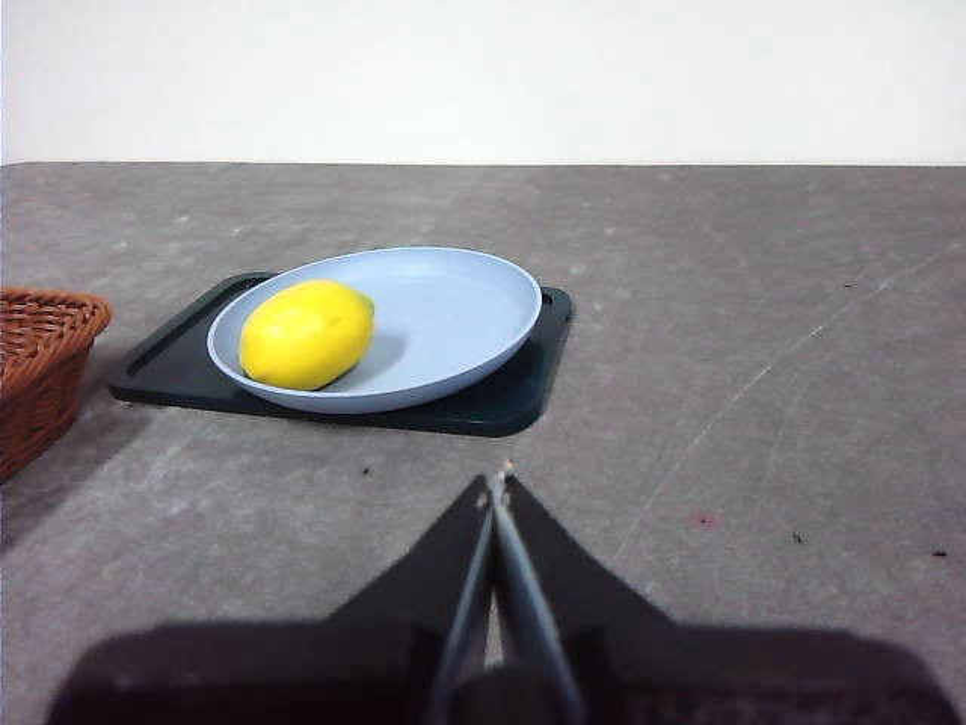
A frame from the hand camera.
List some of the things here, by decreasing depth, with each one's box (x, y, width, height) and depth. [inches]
light blue plate: [207, 248, 335, 166]; 17.4 in
black tray: [109, 272, 463, 165]; 16.7 in
yellow lemon: [238, 279, 136, 111]; 13.8 in
brown wicker basket: [0, 287, 110, 195]; 13.4 in

